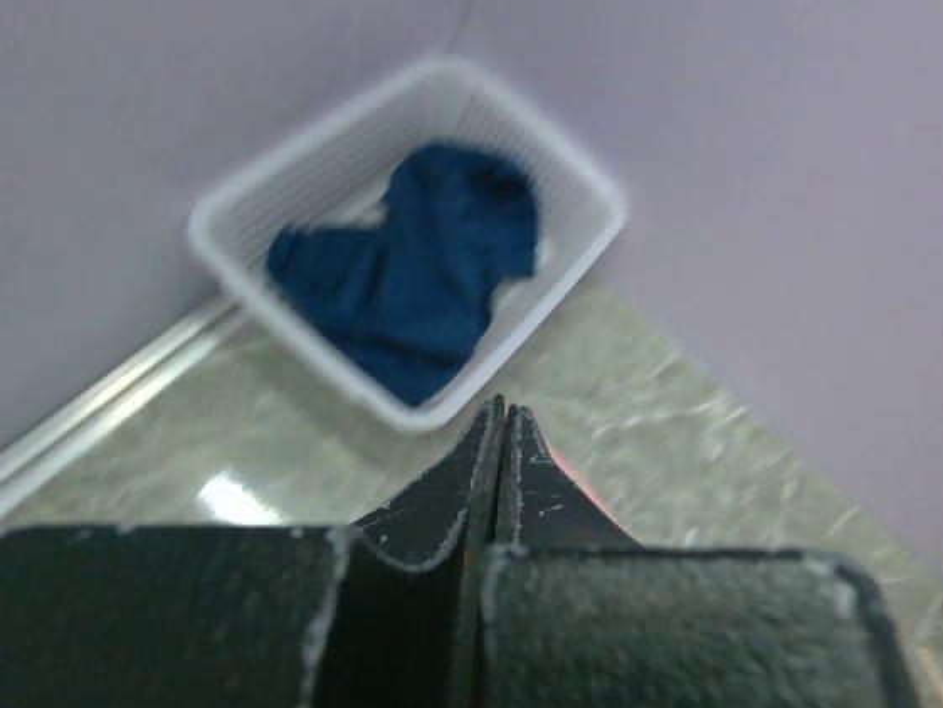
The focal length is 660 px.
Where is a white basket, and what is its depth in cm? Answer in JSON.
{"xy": [326, 175], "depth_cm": 61.9}
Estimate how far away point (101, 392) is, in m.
0.546
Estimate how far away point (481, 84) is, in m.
0.686
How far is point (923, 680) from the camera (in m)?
0.709
